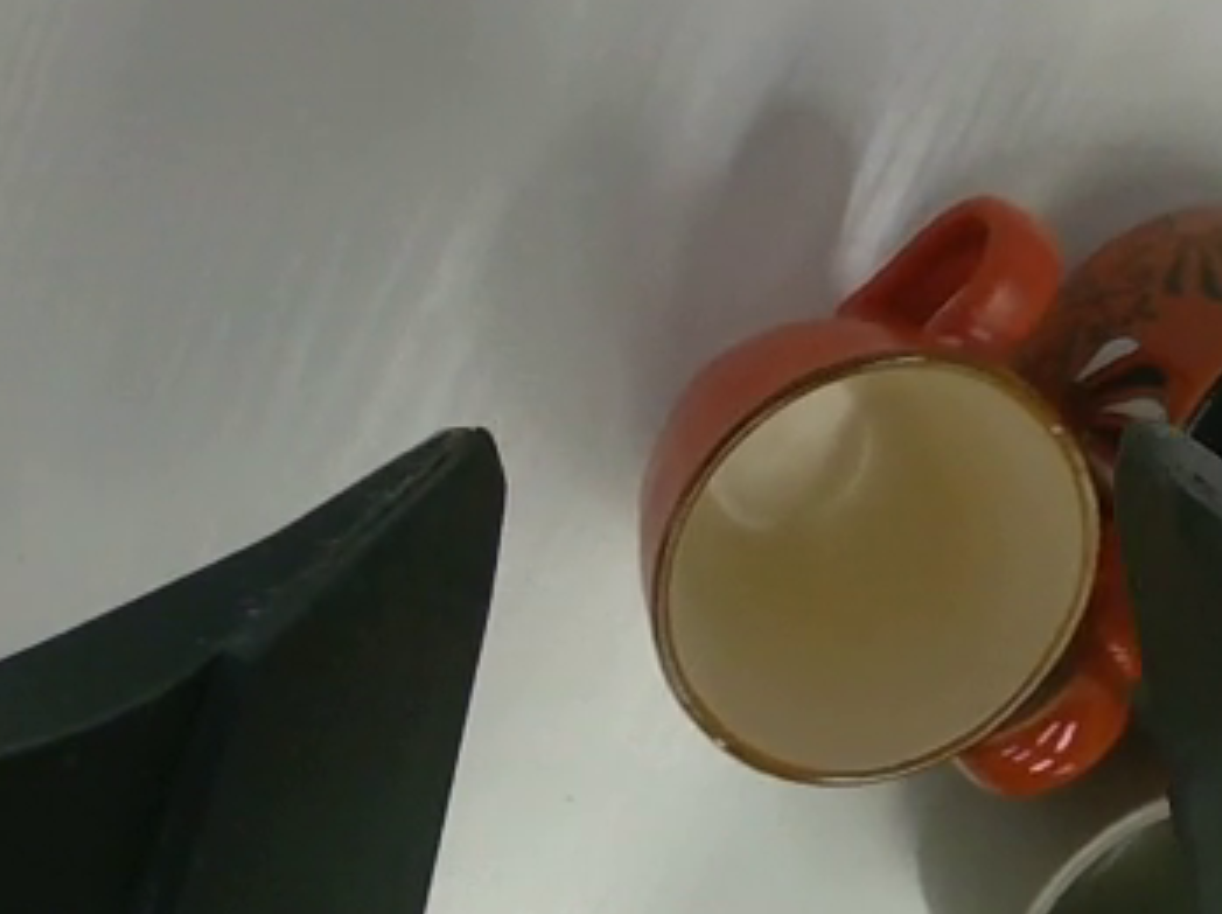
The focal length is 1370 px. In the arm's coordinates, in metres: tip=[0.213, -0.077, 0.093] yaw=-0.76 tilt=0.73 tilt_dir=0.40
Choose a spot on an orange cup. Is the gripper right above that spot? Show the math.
Orange cup: at (880, 562)
Spot straight below the gripper: (647, 306)
Gap right in the image ≈ 0.032 m
Gap up in the image ≈ -0.039 m
Image right, in the arm's axes = (cos(yaw), sin(yaw)) = (cos(-0.76), sin(-0.76)) = (0.725, -0.689)
Image up, in the arm's axes = (-sin(yaw), cos(yaw)) = (0.689, 0.725)
Move = gap right × image right + gap up × image up = 0.032 × (0.725, -0.689) + (-0.039) × (0.689, 0.725) = (-0.004, -0.050) m
Target = tip + move = (0.213, -0.077) + (-0.004, -0.050) = (0.209, -0.127) m
Distance to move = √((-0.004)² + (-0.050)²) = 0.050 m
Lined up (within 0.02 m)? 0.050 ≥ 0.02, so no
